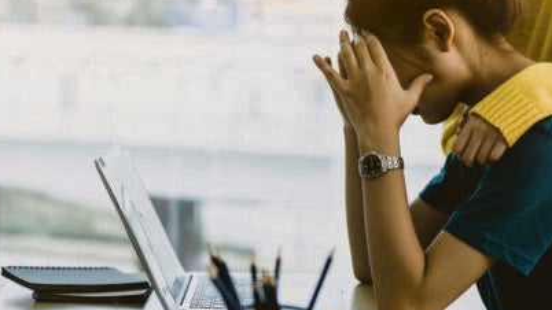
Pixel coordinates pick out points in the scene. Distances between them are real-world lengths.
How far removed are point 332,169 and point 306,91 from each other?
241 mm

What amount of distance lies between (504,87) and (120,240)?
7.02ft

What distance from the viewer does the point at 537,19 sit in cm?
211

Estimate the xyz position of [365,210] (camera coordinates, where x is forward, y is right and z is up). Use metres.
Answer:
(1.56, 0.12, -0.08)

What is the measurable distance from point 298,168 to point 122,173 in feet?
4.94

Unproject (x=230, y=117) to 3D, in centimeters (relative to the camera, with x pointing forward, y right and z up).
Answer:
(335, -13, 11)

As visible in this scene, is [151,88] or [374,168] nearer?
[374,168]

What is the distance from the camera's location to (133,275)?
2.03 m

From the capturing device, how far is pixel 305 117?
3363mm

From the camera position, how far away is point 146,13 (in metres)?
3.30

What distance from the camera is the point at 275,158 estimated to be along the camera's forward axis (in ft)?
11.1

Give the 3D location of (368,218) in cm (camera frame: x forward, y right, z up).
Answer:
(155, 12, -9)

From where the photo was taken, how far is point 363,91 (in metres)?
1.63

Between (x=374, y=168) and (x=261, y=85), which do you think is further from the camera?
(x=261, y=85)

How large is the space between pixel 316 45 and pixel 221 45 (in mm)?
272

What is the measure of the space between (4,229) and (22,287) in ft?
4.88

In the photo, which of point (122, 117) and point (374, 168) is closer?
point (374, 168)

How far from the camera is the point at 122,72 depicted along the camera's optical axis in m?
3.33

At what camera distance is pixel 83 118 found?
337 cm

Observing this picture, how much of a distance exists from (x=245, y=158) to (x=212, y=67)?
0.93 feet

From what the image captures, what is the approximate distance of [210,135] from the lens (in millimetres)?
3363
